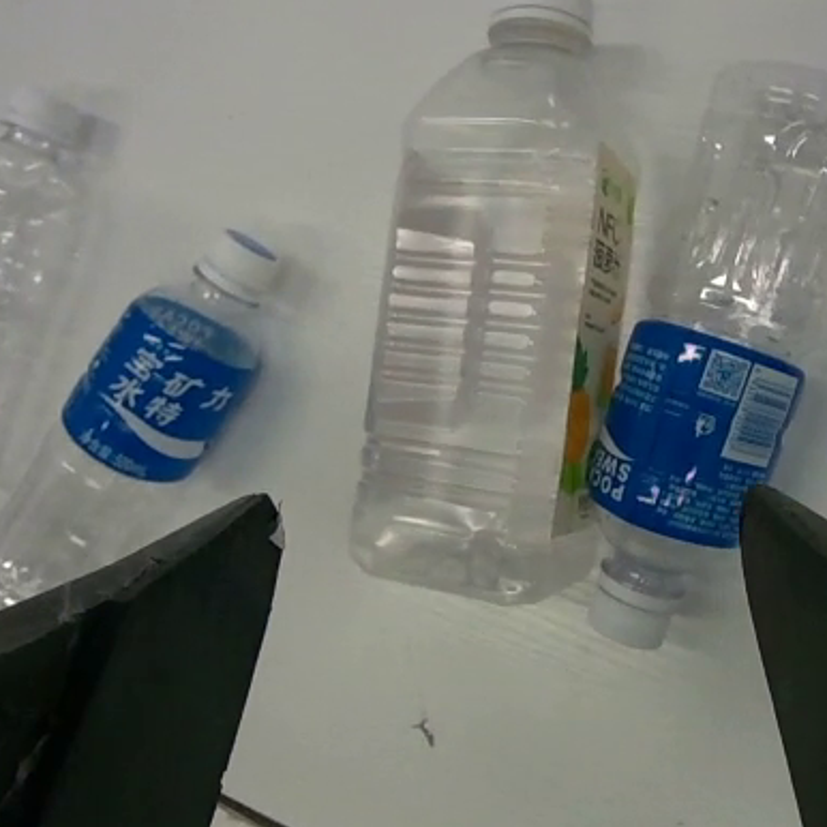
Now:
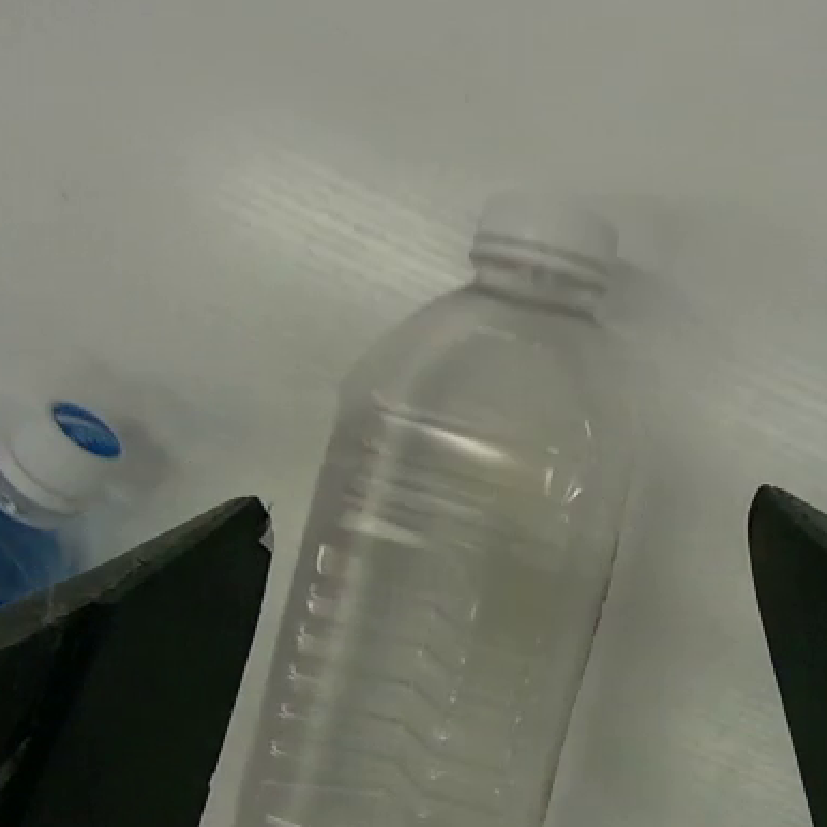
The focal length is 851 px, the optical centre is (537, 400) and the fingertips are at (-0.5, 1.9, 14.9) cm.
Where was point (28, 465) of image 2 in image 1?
[221, 267]
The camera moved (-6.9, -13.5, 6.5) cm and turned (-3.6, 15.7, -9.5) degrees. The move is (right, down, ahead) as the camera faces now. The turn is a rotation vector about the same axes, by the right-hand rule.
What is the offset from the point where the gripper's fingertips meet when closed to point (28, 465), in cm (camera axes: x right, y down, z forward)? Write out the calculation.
Match in image 1: (221, 267)
Lens distortion: small
Corrected for the turn = (221, 267) rotated by (3.6, -15.7, 9.5) degrees = (-51, 105)
Disparity in y = 105 − 465 = -360 px
Pixels from centre = 105 − 400 = -295 px
Depth = (focal length × move down − pixels from centre × move ahead) ÷ disparity = (851 × (-13.5) − (-295) × 6.5) ÷ (-360) = (-11488.5 − (-1917.5)) ÷ (-360) = -9571 ÷ (-360) = 26.6 cm
Right of the camera ≈ -16.1 cm
Down from the camera ≈ 2.1 cm
Offset = (right, down, depth) − fingertips = (-16.1, 2.1, 26.6) − (-0.5, 1.9, 14.9) = (-15.6, 0.2, 11.7) cm
Between the fingers? no
